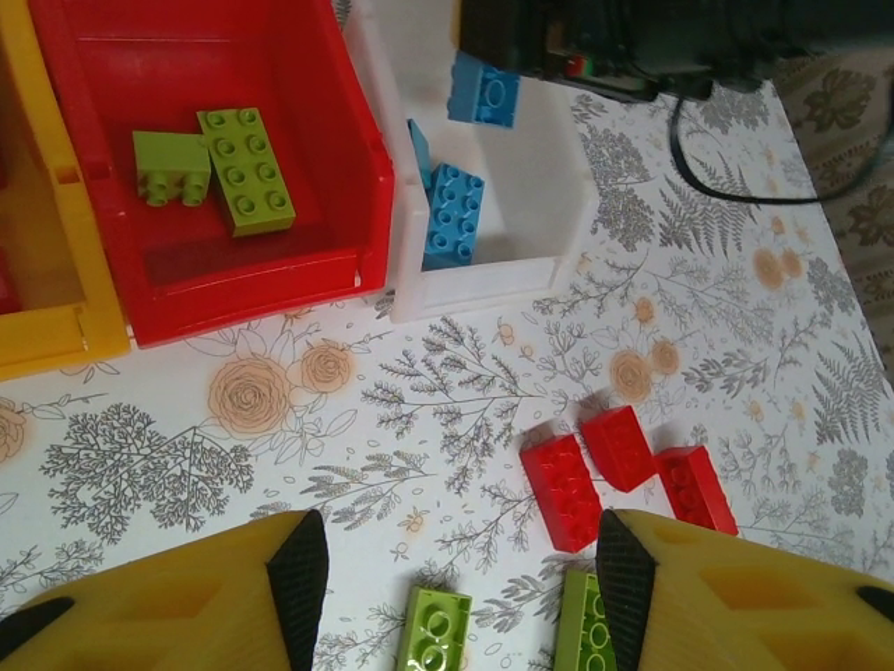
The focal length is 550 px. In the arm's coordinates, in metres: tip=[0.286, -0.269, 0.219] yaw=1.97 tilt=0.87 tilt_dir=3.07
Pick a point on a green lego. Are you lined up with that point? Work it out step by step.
Green lego: at (243, 160)
Spot straight below the gripper: (268, 516)
Gap right in the image ~ -0.031 m
Gap up in the image ~ 0.176 m
Image right, in the arm's axes = (cos(yaw), sin(yaw)) = (cos(1.97), sin(1.97)) = (-0.389, 0.921)
Image up, in the arm's axes = (-sin(yaw), cos(yaw)) = (-0.921, -0.389)
Move = gap right * image right + gap up * image up = -0.031 * (-0.389, 0.921) + 0.176 * (-0.921, -0.389) = (-0.150, -0.097) m
New position = tip + move = (0.286, -0.269) + (-0.150, -0.097) = (0.136, -0.366) m
Distance to move = sqrt((-0.150)**2 + (-0.097)**2) = 0.179 m
Lined up (within 0.02 m)? 0.179 >= 0.02, so no
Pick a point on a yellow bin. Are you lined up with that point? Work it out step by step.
Yellow bin: at (70, 322)
Spot straight below the gripper: (268, 516)
Gap right in the image ~ -0.088 m
Gap up in the image ~ 0.075 m
Image right, in the arm's axes = (cos(yaw), sin(yaw)) = (cos(1.97), sin(1.97)) = (-0.389, 0.921)
Image up, in the arm's axes = (-sin(yaw), cos(yaw)) = (-0.921, -0.389)
Move = gap right * image right + gap up * image up = -0.088 * (-0.389, 0.921) + 0.075 * (-0.921, -0.389) = (-0.035, -0.110) m
New position = tip + move = (0.286, -0.269) + (-0.035, -0.110) = (0.251, -0.379) m
Distance to move = sqrt((-0.035)**2 + (-0.110)**2) = 0.115 m
Lined up (within 0.02 m)? 0.115 >= 0.02, so no
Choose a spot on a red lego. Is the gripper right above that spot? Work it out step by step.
Red lego: at (553, 464)
Spot straight below the gripper: (268, 516)
Gap right in the image ~ 0.157 m
Gap up in the image ~ 0.026 m
Image right, in the arm's axes = (cos(yaw), sin(yaw)) = (cos(1.97), sin(1.97)) = (-0.389, 0.921)
Image up, in the arm's axes = (-sin(yaw), cos(yaw)) = (-0.921, -0.389)
Move = gap right * image right + gap up * image up = 0.157 * (-0.389, 0.921) + 0.026 * (-0.921, -0.389) = (-0.085, 0.134) m
New position = tip + move = (0.286, -0.269) + (-0.085, 0.134) = (0.201, -0.135) m
Distance to move = sqrt((-0.085)**2 + 0.134**2) = 0.159 m
Lined up (within 0.02 m)? 0.159 >= 0.02, so no
